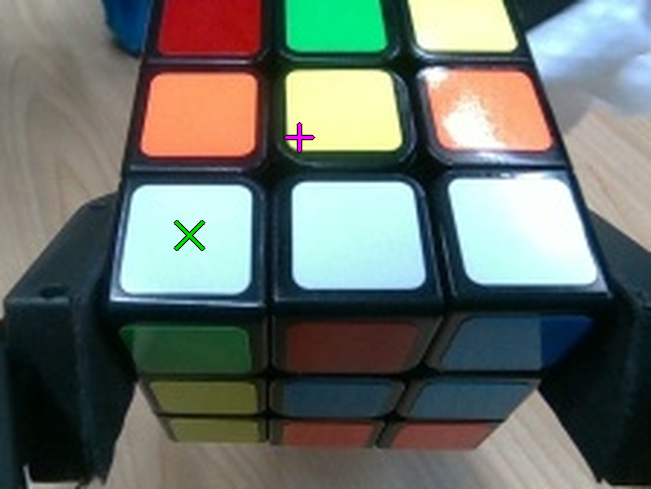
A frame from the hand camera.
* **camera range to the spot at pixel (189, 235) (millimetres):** 65
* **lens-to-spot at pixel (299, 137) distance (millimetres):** 72
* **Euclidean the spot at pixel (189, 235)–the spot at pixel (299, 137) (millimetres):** 18
